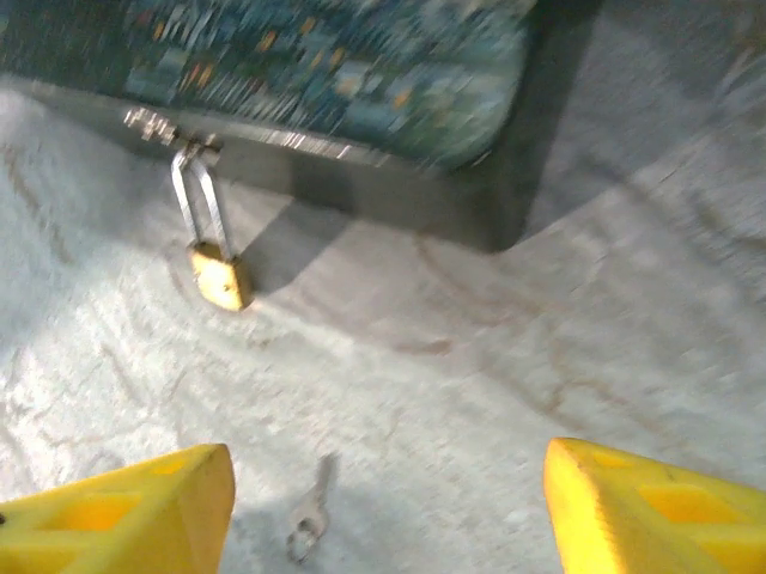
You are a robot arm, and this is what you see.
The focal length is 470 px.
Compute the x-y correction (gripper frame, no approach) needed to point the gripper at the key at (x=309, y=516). left 3.2 centimeters, down 9.8 centimeters
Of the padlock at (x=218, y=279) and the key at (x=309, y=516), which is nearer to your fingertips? the key
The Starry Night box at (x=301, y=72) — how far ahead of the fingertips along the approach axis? 7.4 centimeters
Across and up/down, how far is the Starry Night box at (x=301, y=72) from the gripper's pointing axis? left 2.4 centimeters, up 7.1 centimeters
